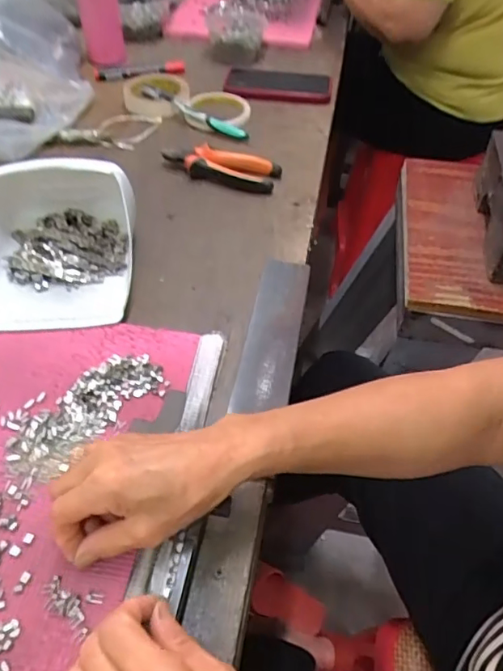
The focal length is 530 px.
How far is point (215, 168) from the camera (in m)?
0.672
